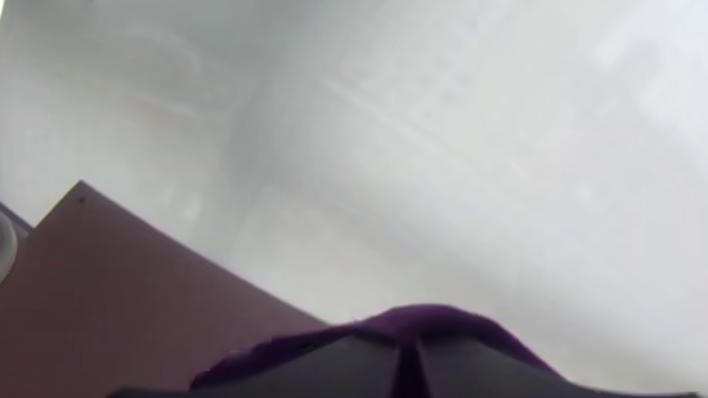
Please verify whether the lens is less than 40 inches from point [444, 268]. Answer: yes
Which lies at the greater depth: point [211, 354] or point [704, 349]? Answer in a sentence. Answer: I think point [704, 349].
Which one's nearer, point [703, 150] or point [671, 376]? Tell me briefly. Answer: Point [703, 150], by the look of it.
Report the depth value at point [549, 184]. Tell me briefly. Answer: Roughly 21.6 inches.
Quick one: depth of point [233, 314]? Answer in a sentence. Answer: The depth is 20.1 inches.
